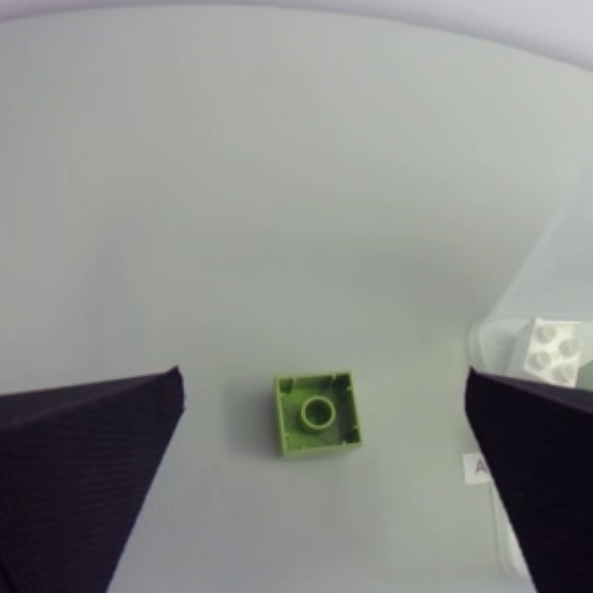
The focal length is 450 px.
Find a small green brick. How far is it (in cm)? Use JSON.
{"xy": [316, 412], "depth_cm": 17.4}
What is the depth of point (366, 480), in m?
0.178
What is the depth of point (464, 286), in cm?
23.6
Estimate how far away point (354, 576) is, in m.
0.155
